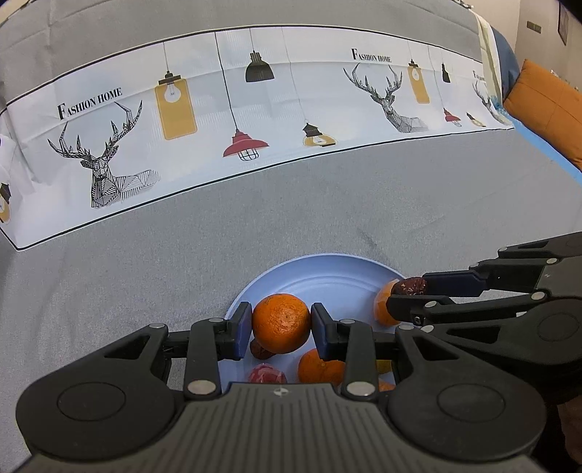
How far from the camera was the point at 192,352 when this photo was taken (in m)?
0.078

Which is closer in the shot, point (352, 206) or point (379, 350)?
point (379, 350)

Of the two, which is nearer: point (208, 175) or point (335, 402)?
point (335, 402)

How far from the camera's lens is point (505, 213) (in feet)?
1.171

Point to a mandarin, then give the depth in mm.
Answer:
[280,323], 141 mm

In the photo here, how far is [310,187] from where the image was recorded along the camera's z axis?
382 mm

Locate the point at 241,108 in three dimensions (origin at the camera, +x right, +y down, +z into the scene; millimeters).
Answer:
(-78, -248, 448)

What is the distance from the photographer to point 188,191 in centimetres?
37.5

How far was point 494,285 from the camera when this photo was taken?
0.453ft

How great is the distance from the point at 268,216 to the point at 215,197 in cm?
8.6

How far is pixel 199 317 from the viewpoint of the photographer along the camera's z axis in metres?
0.246

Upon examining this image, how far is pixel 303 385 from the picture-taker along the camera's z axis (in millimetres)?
63

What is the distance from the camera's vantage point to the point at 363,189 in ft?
1.253

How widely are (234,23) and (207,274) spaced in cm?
46.5

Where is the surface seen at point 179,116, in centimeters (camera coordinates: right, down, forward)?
(-18.3, -22.4, 41.3)

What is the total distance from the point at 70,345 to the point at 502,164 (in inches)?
34.25

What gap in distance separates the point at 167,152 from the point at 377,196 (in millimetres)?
346

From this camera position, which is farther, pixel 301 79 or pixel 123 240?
pixel 301 79
